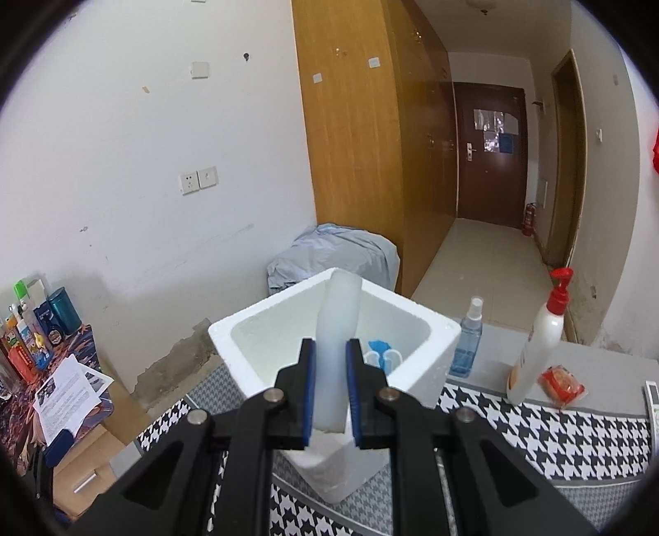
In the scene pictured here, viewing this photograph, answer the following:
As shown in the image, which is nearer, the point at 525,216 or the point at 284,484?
the point at 284,484

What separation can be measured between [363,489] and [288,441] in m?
0.238

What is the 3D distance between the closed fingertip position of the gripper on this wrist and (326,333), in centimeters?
1.0

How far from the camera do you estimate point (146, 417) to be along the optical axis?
2.739 feet

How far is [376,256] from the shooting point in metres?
1.277

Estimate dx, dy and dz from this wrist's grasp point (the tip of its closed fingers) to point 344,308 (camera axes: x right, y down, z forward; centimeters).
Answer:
(0.7, -2.1, 1.1)

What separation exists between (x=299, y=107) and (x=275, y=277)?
3.356ft

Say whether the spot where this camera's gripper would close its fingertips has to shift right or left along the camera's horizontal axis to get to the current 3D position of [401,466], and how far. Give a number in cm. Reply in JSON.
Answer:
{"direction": "right", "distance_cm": 1.6}

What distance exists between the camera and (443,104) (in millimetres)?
1915

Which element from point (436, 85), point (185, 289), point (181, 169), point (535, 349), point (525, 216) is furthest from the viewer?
point (525, 216)

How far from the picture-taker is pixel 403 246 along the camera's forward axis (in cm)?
140.1

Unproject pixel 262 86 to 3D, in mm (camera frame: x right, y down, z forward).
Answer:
(-351, -1013, 996)

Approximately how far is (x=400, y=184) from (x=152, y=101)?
4.064ft

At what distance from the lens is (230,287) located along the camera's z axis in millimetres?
1185

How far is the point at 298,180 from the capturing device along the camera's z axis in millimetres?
1407

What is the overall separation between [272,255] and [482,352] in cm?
120.1

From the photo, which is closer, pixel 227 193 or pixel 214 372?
pixel 214 372

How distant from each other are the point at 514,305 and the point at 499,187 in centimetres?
217.3

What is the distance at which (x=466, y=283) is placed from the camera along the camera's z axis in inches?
73.30

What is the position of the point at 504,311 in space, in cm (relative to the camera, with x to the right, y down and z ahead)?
(126.2, 22.0, 150.1)

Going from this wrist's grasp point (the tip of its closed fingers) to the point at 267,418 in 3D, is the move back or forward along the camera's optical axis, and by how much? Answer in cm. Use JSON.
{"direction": "back", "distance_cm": 6.0}

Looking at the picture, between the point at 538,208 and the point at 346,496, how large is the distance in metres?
3.628

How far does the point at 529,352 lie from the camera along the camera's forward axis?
231mm

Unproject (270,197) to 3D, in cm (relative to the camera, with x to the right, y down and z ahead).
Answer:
(-31.6, -44.0, 126.9)

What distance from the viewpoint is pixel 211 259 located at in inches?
42.00

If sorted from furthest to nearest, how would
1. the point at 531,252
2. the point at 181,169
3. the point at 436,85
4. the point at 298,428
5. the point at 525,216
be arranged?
1. the point at 525,216
2. the point at 531,252
3. the point at 436,85
4. the point at 181,169
5. the point at 298,428

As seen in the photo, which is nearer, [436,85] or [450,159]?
[436,85]
